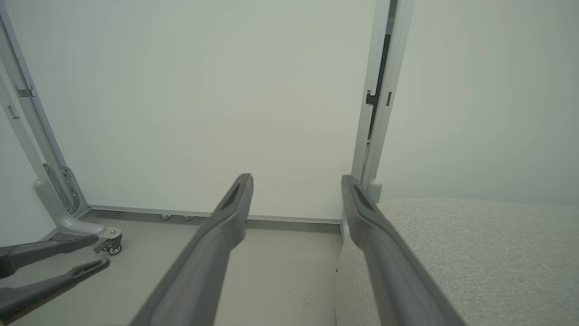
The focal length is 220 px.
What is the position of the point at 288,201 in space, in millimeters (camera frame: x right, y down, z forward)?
(-2, 126, 729)

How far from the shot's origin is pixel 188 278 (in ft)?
0.202

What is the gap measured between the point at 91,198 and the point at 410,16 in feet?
3.712

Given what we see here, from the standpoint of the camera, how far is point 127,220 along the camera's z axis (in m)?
0.839

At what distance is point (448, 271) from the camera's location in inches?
10.25

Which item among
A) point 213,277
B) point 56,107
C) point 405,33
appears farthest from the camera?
point 56,107

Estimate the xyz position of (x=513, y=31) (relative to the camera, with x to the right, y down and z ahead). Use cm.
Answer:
(51.9, -30.7, 48.2)

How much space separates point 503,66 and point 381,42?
307 mm

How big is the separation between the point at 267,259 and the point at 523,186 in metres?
0.815

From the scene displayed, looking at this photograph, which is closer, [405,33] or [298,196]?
[405,33]

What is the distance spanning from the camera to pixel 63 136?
26.59 inches

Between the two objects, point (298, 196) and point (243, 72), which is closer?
point (243, 72)

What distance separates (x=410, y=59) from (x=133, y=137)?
2.614 feet

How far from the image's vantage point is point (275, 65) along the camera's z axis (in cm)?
55.5

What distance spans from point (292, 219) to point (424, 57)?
0.595 metres

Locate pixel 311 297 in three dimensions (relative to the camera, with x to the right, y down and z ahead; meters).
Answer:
(0.058, 0.353, 0.582)

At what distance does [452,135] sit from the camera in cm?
59.8

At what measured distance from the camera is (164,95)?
60.4 centimetres

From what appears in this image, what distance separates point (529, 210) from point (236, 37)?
680 millimetres

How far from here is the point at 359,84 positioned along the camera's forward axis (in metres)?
0.564

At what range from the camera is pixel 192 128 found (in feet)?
2.104

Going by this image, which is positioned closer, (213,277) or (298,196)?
(213,277)

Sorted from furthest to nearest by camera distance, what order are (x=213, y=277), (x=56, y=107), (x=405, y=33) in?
1. (x=56, y=107)
2. (x=405, y=33)
3. (x=213, y=277)
